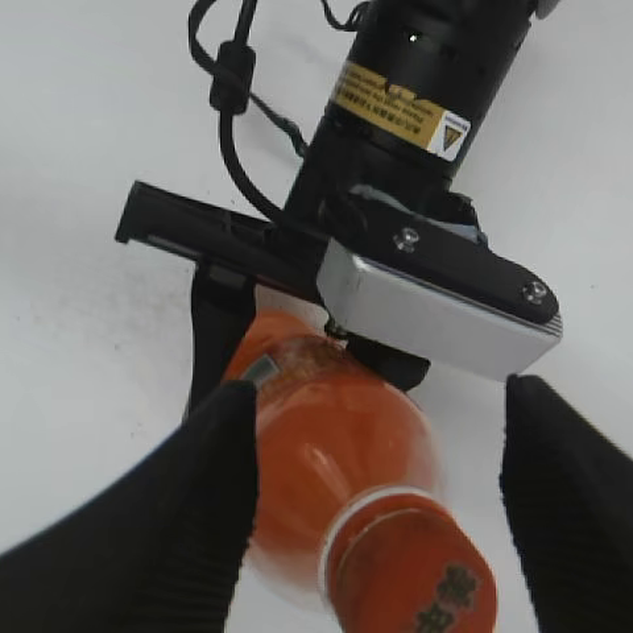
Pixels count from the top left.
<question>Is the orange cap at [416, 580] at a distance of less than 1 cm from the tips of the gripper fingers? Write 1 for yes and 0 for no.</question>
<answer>0</answer>
